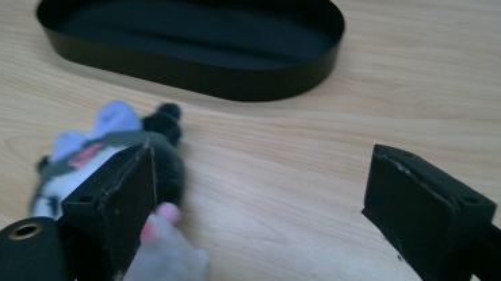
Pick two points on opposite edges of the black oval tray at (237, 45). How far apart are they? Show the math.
Physical size ≈ 26.0 cm
Edges: (53, 45), (337, 45)
Apparent size = 337 − 53 = 284 px
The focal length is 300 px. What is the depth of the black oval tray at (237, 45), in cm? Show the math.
Distance = focal length × physical size / apparent size = 300 × 26.0 / 284 = 27.5 cm
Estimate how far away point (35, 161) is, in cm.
19.3
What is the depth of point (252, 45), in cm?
27.5
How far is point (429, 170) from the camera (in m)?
0.07
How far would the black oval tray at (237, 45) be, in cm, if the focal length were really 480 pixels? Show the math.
Distance = focal length × physical size / apparent size = 480 × 26.0 / 284 = 43.9 cm
